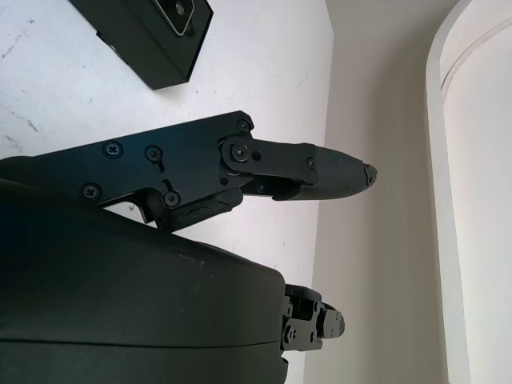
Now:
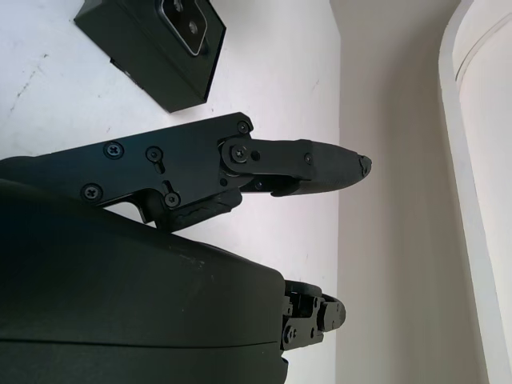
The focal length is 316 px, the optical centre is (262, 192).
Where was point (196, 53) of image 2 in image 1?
[181, 33]
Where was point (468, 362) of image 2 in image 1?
[428, 353]
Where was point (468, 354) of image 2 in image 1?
[428, 346]
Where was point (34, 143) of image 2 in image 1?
[16, 105]
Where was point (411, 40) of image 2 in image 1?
[403, 44]
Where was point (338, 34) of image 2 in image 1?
[332, 32]
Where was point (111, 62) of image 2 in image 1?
[97, 34]
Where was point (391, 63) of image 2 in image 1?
[382, 65]
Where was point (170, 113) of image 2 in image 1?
[153, 90]
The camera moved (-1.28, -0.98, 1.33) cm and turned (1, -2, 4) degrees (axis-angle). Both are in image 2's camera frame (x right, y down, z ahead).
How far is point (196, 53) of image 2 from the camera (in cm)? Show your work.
In image 1: (181, 33)
Lens distortion: small
With the camera's turn undone = (181, 33) rotated by (-1, 2, -4) degrees = (183, 47)
Parallax in x = 183 - 196 = -13 px
Pixels from centre = 183 - 262 = -79 px
Depth = (focal length * move right - pixels from centre * move ahead) / parallax = (316 * (-1.28) - (-79) * 1.33) / (-13) = (-404.48 - (-105.07)) / (-13) = -299.41 / (-13) = 23.0 cm
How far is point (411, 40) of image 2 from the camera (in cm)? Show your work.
In image 1: (403, 44)
Lens distortion: small
With the camera's turn undone = (403, 44) rotated by (-1, 2, -4) degrees = (405, 39)
Parallax in x = 405 - 411 = -6 px, too small to triangulate
Depth by eye ≈ 81.2 cm
